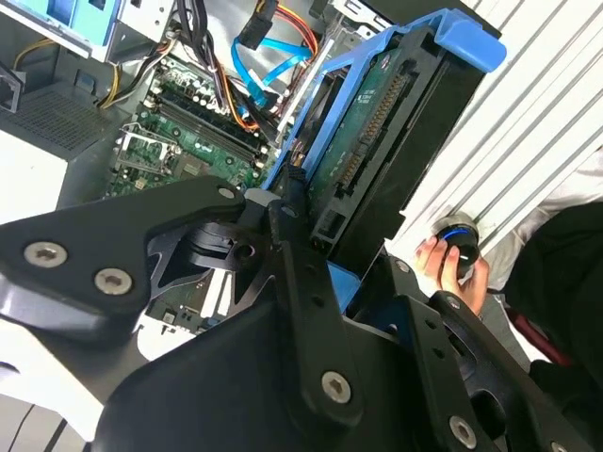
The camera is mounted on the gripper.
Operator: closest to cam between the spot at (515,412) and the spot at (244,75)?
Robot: the spot at (515,412)
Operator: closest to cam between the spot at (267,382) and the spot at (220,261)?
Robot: the spot at (267,382)
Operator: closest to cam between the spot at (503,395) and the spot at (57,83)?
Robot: the spot at (503,395)
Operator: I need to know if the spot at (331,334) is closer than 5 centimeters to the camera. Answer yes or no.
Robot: no
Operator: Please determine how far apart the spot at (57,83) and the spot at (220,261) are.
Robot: approx. 45.8 centimeters
